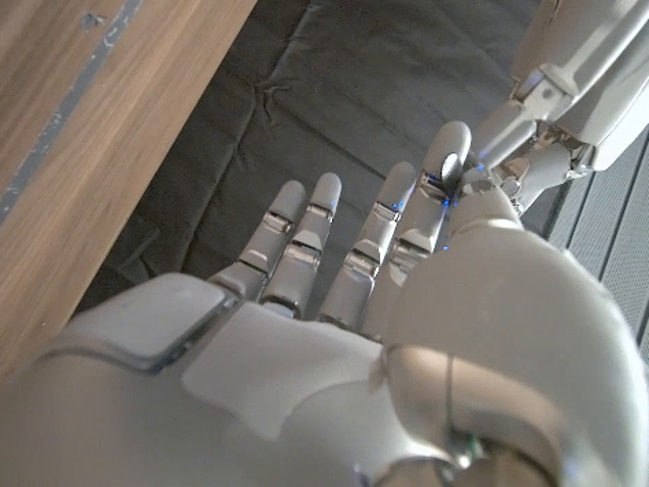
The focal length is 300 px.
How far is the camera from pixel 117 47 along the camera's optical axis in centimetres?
31.2

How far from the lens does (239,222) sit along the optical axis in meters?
0.613

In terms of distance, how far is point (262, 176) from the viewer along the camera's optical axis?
2.043 feet

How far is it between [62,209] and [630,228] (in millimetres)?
1732

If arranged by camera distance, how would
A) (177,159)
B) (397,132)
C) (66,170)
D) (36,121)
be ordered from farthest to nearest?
1. (397,132)
2. (177,159)
3. (66,170)
4. (36,121)

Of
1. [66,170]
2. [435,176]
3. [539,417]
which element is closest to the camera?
[539,417]

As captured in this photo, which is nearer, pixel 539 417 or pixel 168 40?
pixel 539 417

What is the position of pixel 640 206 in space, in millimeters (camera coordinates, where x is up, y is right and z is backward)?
(143, 1310, -1158)

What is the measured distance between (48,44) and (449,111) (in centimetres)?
69.3

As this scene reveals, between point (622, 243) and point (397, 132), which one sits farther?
point (622, 243)

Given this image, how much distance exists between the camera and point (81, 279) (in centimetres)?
47.8

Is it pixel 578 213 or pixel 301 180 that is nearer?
pixel 301 180

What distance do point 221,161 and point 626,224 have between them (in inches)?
61.63

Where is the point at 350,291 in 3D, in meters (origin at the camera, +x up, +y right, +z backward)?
(-0.018, 0.011, -0.122)

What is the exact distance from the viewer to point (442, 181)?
0.123 m

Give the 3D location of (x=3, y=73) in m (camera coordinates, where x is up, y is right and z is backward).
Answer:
(0.104, -0.212, -0.228)

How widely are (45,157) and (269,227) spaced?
10.97 inches

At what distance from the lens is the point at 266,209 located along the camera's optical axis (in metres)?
0.624

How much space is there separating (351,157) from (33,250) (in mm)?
511

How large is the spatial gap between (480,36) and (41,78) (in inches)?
32.78

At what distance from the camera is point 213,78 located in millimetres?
606

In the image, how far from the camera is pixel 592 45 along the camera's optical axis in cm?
11.5

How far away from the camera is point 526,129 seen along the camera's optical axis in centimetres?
14.4
